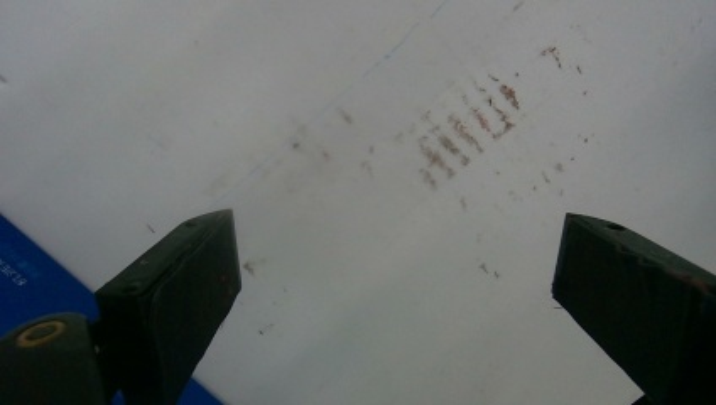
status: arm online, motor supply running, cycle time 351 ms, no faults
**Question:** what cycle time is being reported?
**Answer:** the cycle time is 351 ms.

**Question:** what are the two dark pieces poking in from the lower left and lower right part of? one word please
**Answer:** gripper

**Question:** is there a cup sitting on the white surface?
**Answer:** no, there's no cup

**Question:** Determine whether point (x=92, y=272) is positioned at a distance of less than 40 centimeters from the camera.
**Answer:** yes

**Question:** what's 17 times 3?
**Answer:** it's 51

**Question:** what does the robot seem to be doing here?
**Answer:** hard to tell, just hovering open over a marked white surface

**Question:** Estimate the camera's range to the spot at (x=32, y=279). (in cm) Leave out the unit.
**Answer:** 18.9

